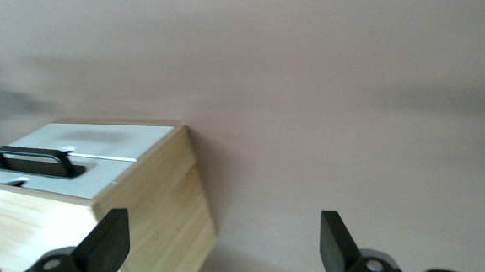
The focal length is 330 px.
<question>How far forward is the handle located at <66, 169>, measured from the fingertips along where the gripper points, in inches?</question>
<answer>11.1 inches.</answer>
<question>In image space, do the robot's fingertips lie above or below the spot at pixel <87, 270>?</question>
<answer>Above.</answer>
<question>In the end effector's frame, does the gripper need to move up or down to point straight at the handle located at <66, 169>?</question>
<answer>Down.</answer>
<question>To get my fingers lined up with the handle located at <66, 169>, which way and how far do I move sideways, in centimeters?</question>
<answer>Left: 24.0 centimeters.</answer>
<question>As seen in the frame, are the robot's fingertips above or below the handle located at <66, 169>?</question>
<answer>Below.</answer>
